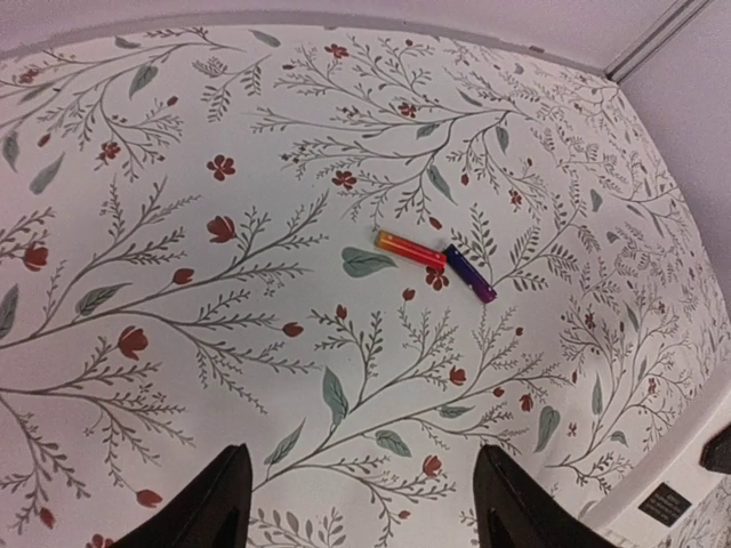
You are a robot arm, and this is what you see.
Prompt: Give me the depth of the surface at (284,158). No need to be exact. Answer in a sentence.
Response: The surface at (284,158) lies at roughly 22 cm from the camera.

Prompt: Tell which is farther away: the surface at (610,15) or the surface at (159,330). Answer in a sentence.
Response: Looking at the surface at (610,15) and the surface at (159,330), the one further back is the surface at (610,15).

Prompt: Need depth of the surface at (442,444) from the camera. No need to be exact. Answer in a sentence.
Response: The surface at (442,444) has a depth from the camera of 20 cm.

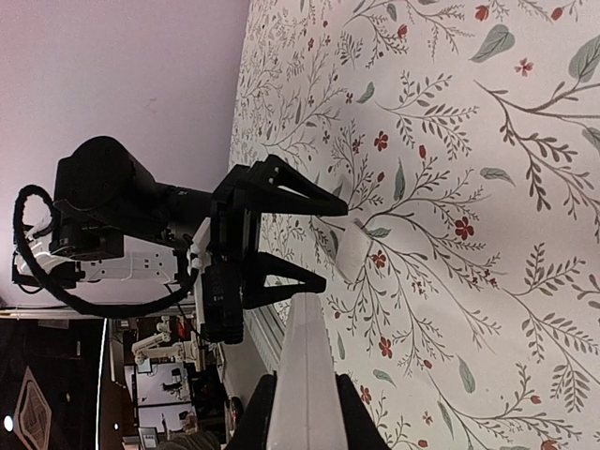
Prompt: Give me the depth of the surface at (319,211). No need to be exact. Answer in a sentence.
Response: The surface at (319,211) lies at roughly 24 cm from the camera.

Prompt: Tell which is farther away: the surface at (269,197) or the surface at (468,249). Answer in a sentence.
Response: Looking at the surface at (269,197) and the surface at (468,249), the one further back is the surface at (269,197).

Prompt: Need depth of the surface at (77,250) from the camera. No need to be exact. Answer in a sentence.
Response: The surface at (77,250) has a depth from the camera of 25 cm.

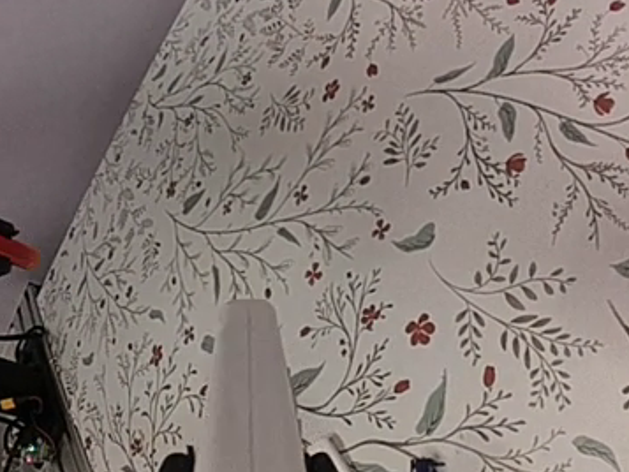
Prompt: Give me the depth of the surface at (543,423). No need to be exact. Answer in a sentence.
Response: The surface at (543,423) lies at roughly 23 cm from the camera.

Prompt: Tell which is farther away: the surface at (244,115) or the surface at (427,430). Answer in a sentence.
Response: Looking at the surface at (244,115) and the surface at (427,430), the one further back is the surface at (244,115).

Prompt: Need depth of the surface at (143,74) from the camera. No need to be exact. Answer in a sentence.
Response: The surface at (143,74) has a depth from the camera of 77 cm.

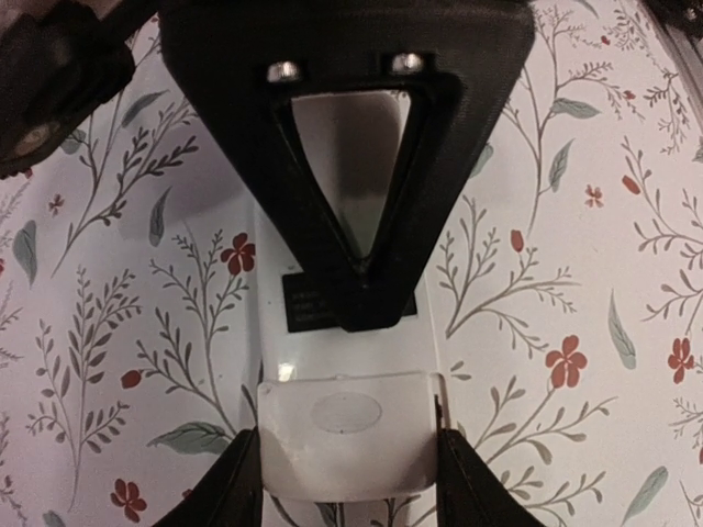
Prompt: Give me the depth of the surface at (111,181). No need to be exact. Answer in a sentence.
Response: The surface at (111,181) lies at roughly 14 cm from the camera.

Prompt: Tell which is farther away: the surface at (369,447) or the surface at (599,348). Answer in a sentence.
Response: Looking at the surface at (369,447) and the surface at (599,348), the one further back is the surface at (599,348).

Prompt: Need depth of the surface at (263,248) from the camera. No need to be exact. Answer in a sentence.
Response: The surface at (263,248) has a depth from the camera of 11 cm.

